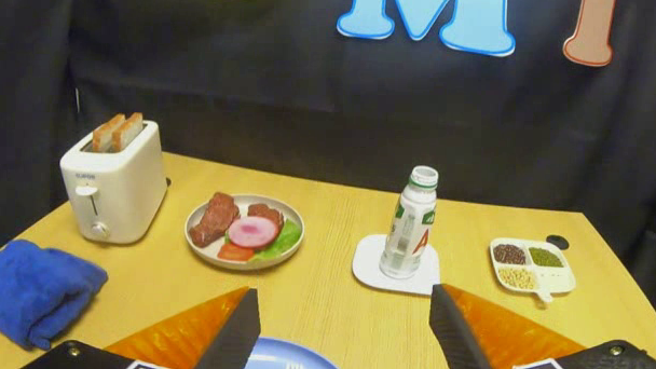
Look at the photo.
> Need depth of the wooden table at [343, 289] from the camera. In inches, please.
Somewhere near 20.1 inches.
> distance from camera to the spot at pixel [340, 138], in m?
0.748 meters from the camera.
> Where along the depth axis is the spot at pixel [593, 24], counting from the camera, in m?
It's 0.475 meters away.
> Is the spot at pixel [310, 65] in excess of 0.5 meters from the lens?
Yep.
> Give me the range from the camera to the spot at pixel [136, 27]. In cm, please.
Roughly 71.8 centimeters.
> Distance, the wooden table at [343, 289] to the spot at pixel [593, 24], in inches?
Estimated: 28.6 inches.
